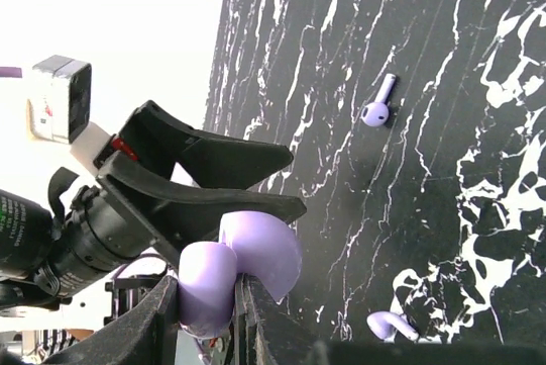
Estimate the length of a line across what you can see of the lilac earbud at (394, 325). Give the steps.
True size: about 2.6 cm
Edge pixels: (368, 325), (412, 326)
Apparent size = sqrt((412 - 368)^2 + (326 - 325)^2) = 44 px
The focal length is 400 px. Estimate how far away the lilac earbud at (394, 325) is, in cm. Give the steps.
Depth = focal length * true size / apparent size = 400 * 2.6 / 44 = 23.6 cm
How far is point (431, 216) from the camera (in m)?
0.215
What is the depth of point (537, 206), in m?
0.162
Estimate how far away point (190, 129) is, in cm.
30.6
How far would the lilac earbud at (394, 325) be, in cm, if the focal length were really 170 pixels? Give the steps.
Depth = focal length * true size / apparent size = 170 * 2.6 / 44 = 10.0 cm
